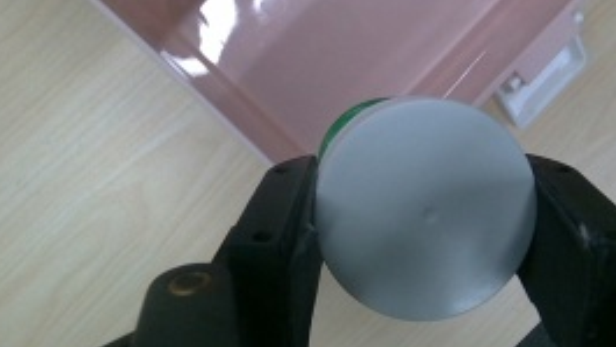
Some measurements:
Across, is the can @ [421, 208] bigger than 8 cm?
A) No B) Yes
A)
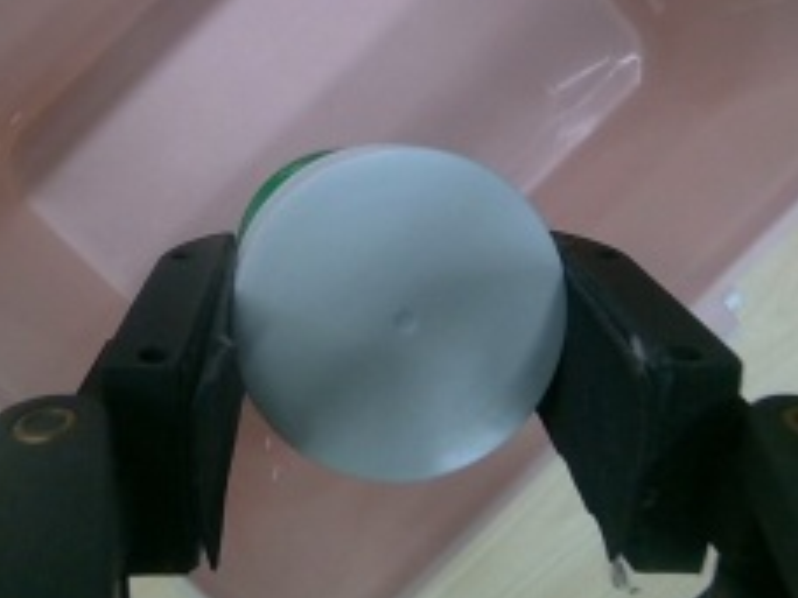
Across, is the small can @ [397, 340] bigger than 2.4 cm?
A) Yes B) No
A)
